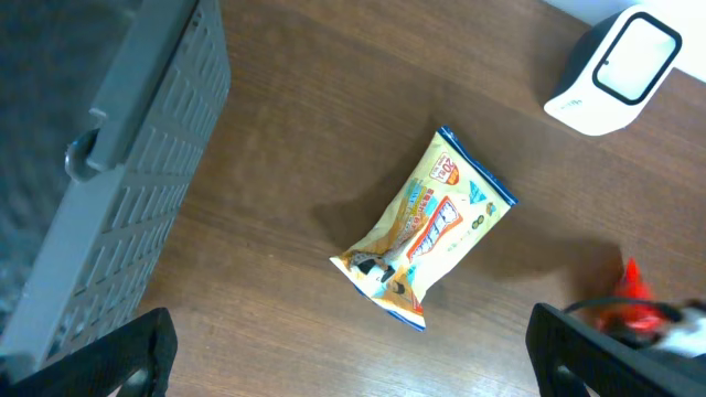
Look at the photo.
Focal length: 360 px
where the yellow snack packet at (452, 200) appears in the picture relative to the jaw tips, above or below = Above
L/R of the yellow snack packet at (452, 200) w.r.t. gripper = Right
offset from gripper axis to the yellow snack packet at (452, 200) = Right 4.4 in; down 4.3 in
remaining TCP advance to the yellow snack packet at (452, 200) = 11.8 in
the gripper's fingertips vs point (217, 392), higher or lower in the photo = Higher
